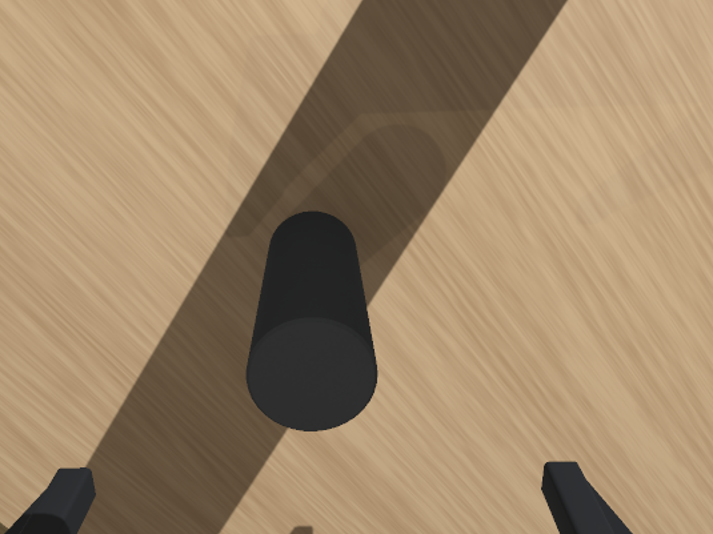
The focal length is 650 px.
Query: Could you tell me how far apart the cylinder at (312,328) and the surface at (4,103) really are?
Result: 5 in
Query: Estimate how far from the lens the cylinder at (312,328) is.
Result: 6 in
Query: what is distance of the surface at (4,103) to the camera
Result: 8 in
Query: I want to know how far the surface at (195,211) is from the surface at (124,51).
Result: 2 in
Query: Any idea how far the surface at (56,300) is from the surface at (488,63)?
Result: 6 in
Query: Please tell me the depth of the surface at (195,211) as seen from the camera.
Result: 8 in
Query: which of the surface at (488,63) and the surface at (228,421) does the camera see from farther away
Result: the surface at (228,421)
